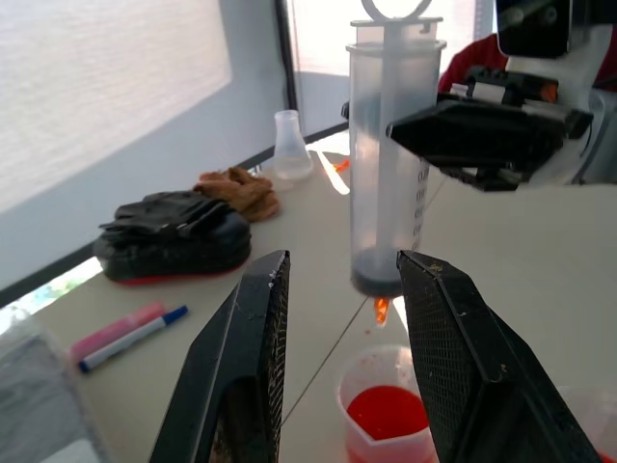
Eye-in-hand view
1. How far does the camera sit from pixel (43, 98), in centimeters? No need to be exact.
Roughly 66 cm from the viewpoint.
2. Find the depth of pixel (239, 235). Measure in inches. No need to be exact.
21 in from the camera.
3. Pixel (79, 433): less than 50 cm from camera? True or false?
true
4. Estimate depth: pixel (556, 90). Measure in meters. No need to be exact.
Depth: 0.19 m.
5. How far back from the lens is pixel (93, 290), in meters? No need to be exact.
It's 0.53 m away.
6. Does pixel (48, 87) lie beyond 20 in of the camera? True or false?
true
